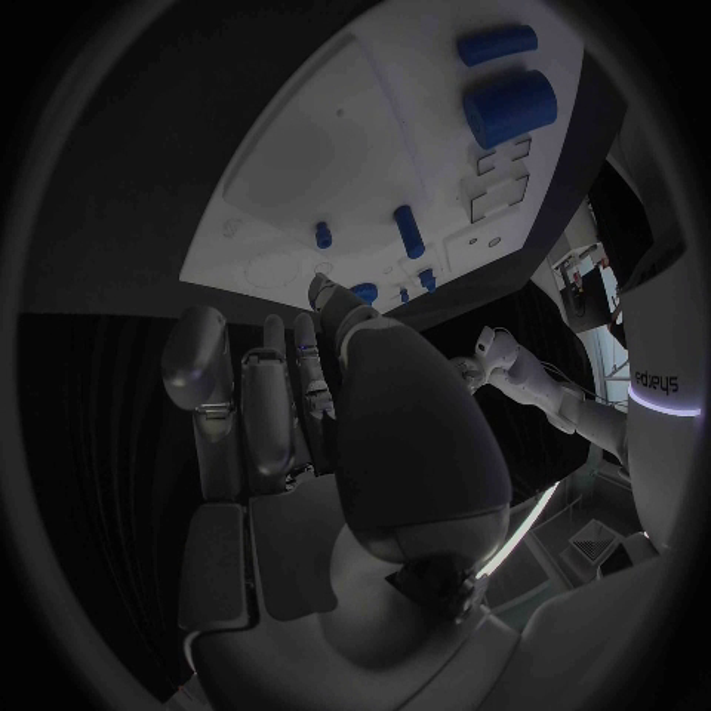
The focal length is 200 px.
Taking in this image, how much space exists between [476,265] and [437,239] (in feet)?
0.533

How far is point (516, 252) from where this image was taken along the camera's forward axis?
0.305 m

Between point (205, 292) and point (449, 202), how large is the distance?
0.288 metres

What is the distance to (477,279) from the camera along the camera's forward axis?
40.5 centimetres

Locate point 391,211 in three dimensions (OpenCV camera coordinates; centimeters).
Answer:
(3.6, -10.0, 15.5)

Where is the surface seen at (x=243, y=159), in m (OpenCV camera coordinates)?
(-0.063, -0.092, 0.086)

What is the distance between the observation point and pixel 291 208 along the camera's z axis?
12.5 cm

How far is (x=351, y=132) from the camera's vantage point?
3.43 inches

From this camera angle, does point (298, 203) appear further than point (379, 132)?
Yes

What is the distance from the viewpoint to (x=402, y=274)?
29.7cm

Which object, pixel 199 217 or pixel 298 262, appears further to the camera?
pixel 298 262

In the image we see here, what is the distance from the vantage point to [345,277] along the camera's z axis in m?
0.266

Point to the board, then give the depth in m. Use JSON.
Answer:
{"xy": [326, 148], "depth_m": 0.092}

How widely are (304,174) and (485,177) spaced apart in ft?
0.501

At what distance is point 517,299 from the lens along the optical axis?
1008 mm

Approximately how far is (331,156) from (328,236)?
5.4 cm

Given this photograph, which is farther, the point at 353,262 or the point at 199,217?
the point at 353,262

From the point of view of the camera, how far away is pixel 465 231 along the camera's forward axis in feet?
0.708
